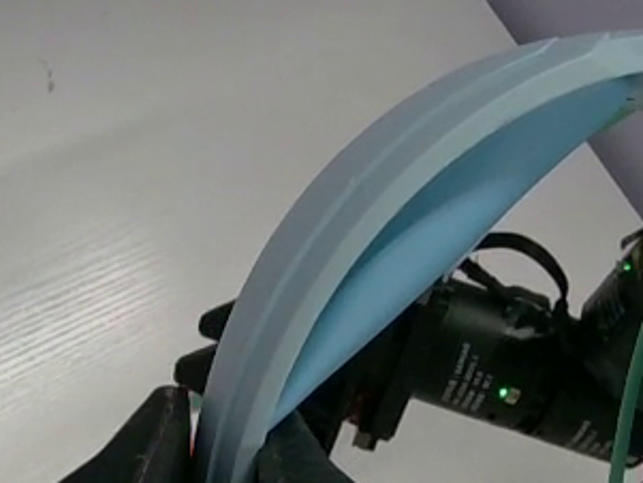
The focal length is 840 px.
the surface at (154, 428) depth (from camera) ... 117 millimetres
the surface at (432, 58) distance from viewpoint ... 769 millimetres
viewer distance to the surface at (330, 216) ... 123 millimetres
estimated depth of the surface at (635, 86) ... 143 millimetres
